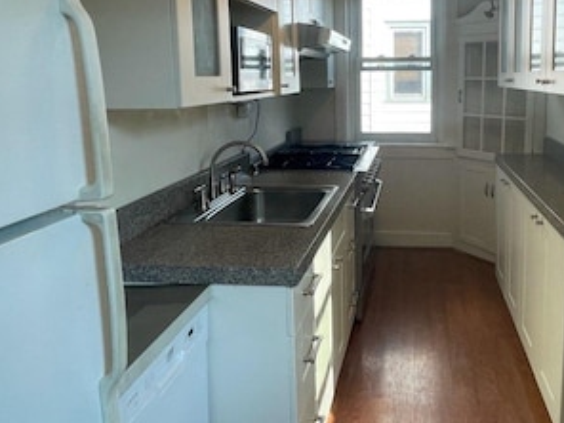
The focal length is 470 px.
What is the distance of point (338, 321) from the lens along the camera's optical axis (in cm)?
223

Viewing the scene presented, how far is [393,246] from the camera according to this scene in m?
4.12

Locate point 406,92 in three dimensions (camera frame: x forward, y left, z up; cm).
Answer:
(386, -110, 104)

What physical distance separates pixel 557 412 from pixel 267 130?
94.1 inches

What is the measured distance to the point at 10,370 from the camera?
791 mm

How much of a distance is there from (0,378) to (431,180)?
3.57m

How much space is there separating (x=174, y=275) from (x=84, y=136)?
76 cm

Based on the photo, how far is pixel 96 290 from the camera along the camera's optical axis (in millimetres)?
938

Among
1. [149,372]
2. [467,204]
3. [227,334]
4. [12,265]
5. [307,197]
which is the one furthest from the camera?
[467,204]

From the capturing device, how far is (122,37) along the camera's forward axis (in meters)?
1.46

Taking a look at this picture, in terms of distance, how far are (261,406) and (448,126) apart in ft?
9.54

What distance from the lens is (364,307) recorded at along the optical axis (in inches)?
125

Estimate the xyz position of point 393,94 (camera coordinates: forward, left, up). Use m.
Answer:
(3.90, -0.99, 1.03)

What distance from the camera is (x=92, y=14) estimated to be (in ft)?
4.78

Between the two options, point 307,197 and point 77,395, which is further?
point 307,197

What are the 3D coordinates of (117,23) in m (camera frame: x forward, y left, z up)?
(1.46, 0.47, 0.57)

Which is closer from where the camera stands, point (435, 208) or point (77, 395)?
point (77, 395)

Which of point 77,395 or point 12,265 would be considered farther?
point 77,395

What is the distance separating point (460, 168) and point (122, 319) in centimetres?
335

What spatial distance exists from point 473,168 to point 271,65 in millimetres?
2165

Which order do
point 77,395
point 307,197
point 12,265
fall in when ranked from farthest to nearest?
point 307,197
point 77,395
point 12,265

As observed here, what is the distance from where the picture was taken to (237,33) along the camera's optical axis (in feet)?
5.98

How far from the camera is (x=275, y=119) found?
3.56 m
